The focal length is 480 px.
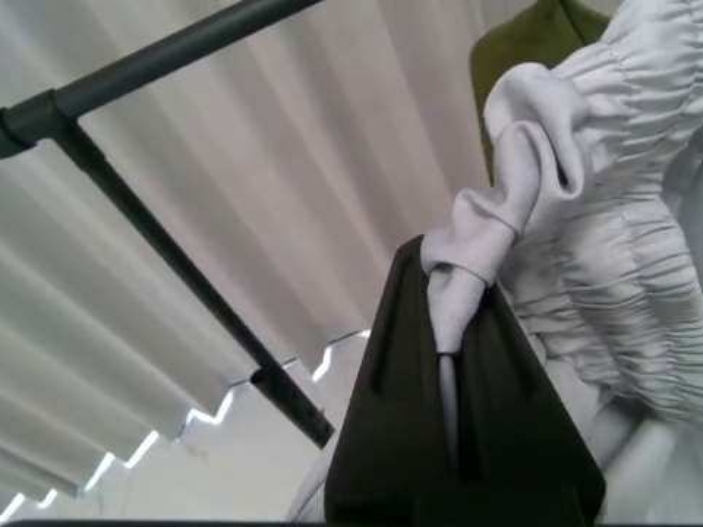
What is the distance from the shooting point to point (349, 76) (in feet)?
3.679

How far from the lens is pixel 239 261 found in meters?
1.389

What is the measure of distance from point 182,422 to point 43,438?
1.366 feet

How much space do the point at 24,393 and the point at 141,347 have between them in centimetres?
36.3

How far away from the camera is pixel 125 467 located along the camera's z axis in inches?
68.52

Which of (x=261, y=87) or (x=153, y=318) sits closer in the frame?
(x=261, y=87)

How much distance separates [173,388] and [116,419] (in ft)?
0.780

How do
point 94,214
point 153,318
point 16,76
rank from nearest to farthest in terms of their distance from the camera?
1. point 16,76
2. point 94,214
3. point 153,318

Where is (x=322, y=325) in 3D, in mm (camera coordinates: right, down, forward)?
(-91, 216, 1652)

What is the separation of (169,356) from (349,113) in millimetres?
968

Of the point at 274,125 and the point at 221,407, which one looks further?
the point at 221,407

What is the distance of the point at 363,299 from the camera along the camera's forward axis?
1.582m

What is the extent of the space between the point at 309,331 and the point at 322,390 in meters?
0.202

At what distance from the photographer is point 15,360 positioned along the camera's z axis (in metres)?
1.431

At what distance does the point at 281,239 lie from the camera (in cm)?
139.7

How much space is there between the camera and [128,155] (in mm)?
1152

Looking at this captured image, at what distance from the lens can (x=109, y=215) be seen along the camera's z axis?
126.5 cm

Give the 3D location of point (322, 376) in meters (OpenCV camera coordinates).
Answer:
(-0.091, 0.393, 1.649)

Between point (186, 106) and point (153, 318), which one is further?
point (153, 318)

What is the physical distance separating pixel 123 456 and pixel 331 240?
1119 millimetres

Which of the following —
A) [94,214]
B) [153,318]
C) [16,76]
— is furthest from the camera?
[153,318]

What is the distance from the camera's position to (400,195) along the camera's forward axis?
134.4 centimetres

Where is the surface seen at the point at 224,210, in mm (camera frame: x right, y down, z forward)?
(-333, -142, 1308)
